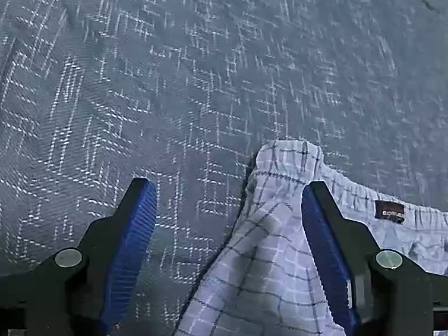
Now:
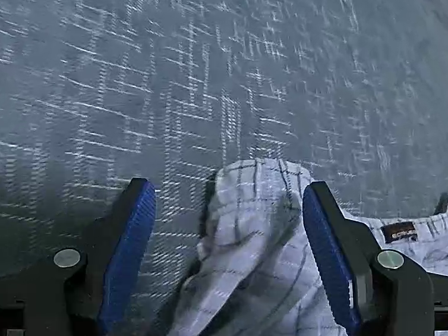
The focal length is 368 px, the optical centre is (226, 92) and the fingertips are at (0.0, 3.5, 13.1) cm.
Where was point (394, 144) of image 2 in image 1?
[431, 171]
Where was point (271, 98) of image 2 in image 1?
[333, 137]
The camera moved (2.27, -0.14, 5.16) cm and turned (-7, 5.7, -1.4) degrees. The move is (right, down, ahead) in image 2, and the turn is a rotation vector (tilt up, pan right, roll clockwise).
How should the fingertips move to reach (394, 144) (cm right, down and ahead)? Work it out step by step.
In image 1: (431, 171)
Lens distortion: too large to triangulate
Depth: about 26.3 cm
Right of the camera: about 13.1 cm
Down from the camera: about 4.0 cm
From the fingertips = (right, down, depth) - fingertips = (13.1, 4.0, 26.3) - (0.0, 3.5, 13.1) = (13.1, 0.5, 13.2) cm
Between the fingers? no
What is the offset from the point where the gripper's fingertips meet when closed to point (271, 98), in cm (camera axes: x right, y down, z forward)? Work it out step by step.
In image 1: (333, 137)
Lens distortion: too large to triangulate
Depth: about 18.8 cm
Right of the camera = (x - centre x) * depth / focal length = (271 - 226) * 18.8 / 368 = 2.3 cm
Down from the camera = (y - centre y) * depth / focal length = (98 - 92) * 18.8 / 368 = 0.3 cm
From the fingertips = (right, down, depth) - fingertips = (2.3, 0.3, 18.8) - (0.0, 3.5, 13.1) = (2.3, -3.2, 5.7) cm
Between the fingers? no
